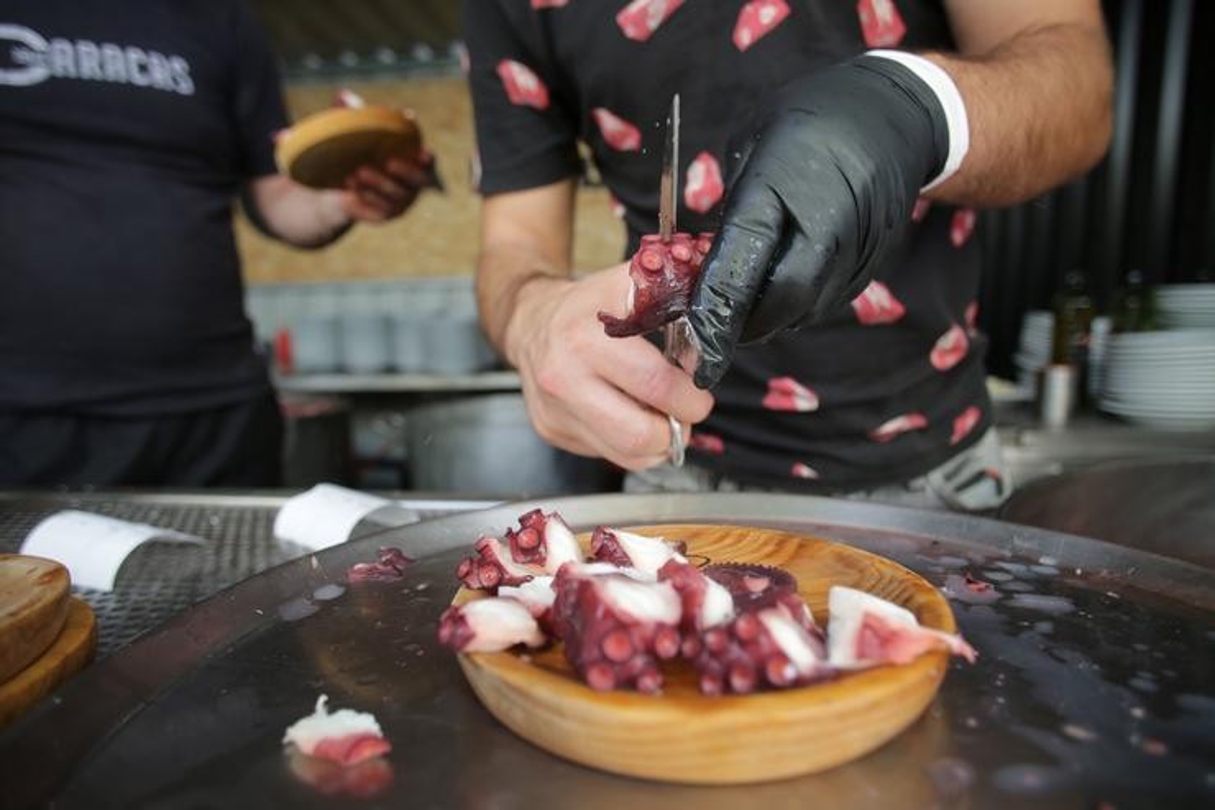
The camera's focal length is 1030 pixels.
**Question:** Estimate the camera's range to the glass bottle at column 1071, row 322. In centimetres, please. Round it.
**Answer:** That's 168 cm.

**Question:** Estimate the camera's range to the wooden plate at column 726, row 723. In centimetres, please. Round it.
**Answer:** That's 37 cm.

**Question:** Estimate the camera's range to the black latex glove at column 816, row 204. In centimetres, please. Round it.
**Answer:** That's 48 cm.

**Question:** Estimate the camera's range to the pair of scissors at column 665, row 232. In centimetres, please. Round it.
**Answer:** That's 51 cm.

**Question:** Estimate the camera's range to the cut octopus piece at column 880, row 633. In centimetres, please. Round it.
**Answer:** That's 41 cm.

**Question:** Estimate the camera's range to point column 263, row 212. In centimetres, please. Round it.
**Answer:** That's 133 cm.

